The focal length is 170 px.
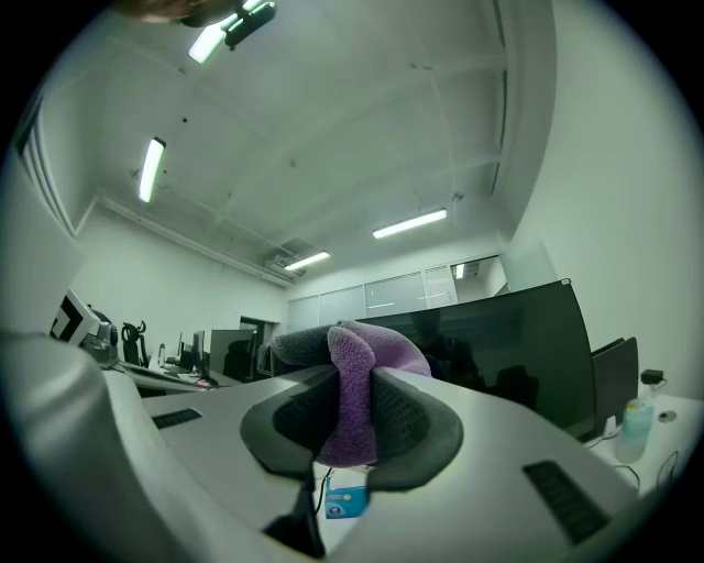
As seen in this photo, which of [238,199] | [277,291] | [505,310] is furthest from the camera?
[277,291]

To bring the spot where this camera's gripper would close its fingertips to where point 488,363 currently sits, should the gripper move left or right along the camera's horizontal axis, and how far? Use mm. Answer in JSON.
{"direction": "right", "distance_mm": 282}

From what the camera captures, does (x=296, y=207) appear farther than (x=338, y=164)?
Yes

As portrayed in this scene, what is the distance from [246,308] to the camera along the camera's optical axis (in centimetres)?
389.4

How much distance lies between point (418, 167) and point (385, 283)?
2.30 m

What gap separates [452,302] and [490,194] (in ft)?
8.70

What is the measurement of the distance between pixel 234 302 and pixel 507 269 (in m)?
5.93

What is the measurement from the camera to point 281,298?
4854 millimetres

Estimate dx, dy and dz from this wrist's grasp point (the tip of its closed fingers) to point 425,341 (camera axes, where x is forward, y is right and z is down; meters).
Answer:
(0.260, 0.163, 0.079)

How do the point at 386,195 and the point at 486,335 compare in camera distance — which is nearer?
the point at 486,335

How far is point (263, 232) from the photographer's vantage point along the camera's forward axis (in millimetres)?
3696

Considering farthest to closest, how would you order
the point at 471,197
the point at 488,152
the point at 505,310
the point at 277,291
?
the point at 277,291
the point at 471,197
the point at 488,152
the point at 505,310

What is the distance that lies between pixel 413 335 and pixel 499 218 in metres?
3.90

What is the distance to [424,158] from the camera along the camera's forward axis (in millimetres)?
2301

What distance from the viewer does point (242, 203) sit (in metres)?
2.77

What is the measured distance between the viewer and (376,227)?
392.3 centimetres

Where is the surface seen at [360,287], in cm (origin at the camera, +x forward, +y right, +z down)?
(376.9, 3.9, 5.9)

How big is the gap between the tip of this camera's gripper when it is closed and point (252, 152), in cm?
312.3

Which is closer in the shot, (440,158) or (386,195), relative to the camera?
(440,158)

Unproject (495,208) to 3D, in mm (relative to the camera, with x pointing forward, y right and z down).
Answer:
(2779, 2893, -1623)

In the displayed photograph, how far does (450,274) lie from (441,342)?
3.05 m

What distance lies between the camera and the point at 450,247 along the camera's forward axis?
306.4cm

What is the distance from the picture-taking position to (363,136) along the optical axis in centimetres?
194.4

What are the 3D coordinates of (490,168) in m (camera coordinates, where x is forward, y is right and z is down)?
(2.398, 2.590, -2.296)

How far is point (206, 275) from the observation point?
9.802ft

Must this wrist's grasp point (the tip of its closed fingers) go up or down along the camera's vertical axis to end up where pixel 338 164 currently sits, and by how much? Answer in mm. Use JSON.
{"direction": "up", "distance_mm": 2000}

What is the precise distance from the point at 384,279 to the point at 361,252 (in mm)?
963
